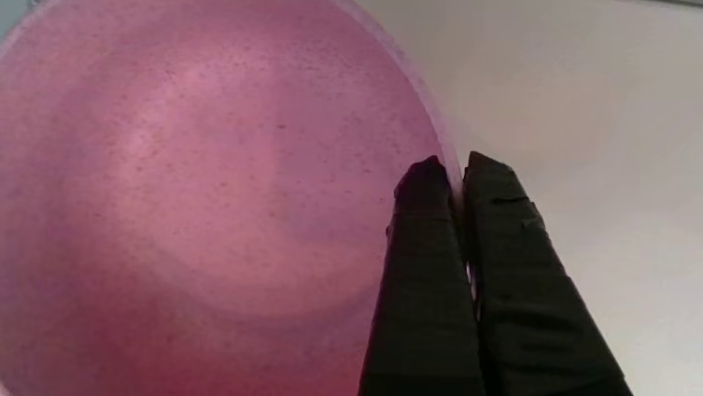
**In this picture, how far from the camera is the spot at (442, 75)?**
20.8 centimeters

**In this picture, how far from the camera is the pink bowl at (177, 226)?**
19.3 centimeters

**In this picture, how far from the camera is the spot at (351, 127)?**
17.5 centimeters

